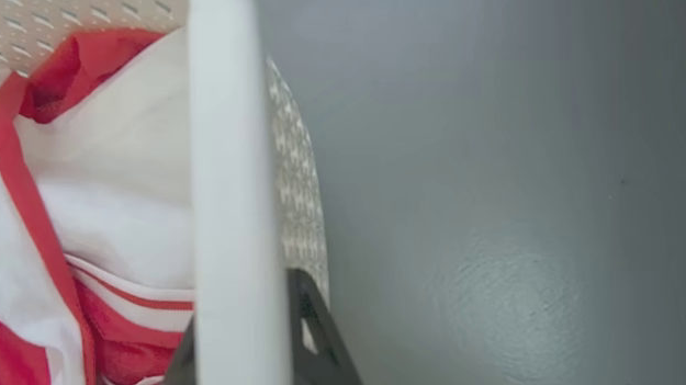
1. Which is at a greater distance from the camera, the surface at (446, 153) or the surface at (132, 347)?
The surface at (446, 153).
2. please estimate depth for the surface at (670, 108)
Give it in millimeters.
209 millimetres.
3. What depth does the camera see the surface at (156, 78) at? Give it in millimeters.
160 millimetres.
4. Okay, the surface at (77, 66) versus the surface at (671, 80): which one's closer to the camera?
The surface at (77, 66).
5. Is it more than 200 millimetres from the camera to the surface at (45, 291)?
No.
